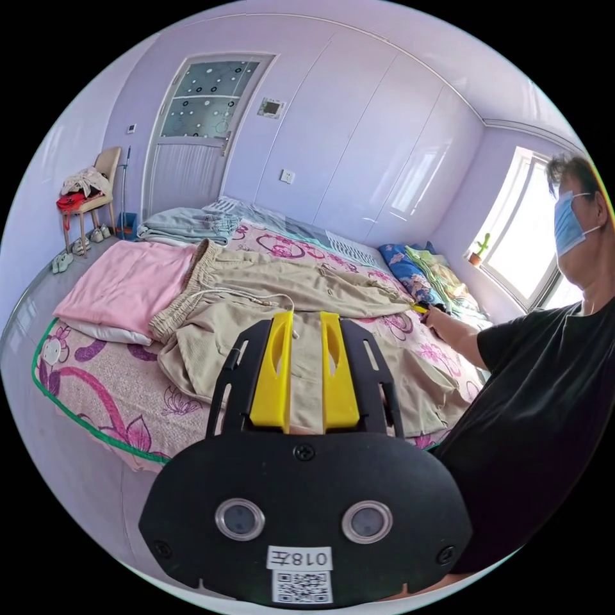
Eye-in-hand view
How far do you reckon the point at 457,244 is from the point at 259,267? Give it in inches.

Approximately 70.8 in.

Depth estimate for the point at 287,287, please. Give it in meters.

Roughly 0.557 m.

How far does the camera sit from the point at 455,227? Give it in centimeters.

Roughly 130.9 cm from the viewpoint.

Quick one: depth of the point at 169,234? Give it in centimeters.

Around 45.6 cm.

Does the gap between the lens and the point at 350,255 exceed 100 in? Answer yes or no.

no

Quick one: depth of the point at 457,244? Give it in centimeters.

Maybe 129.4 cm.

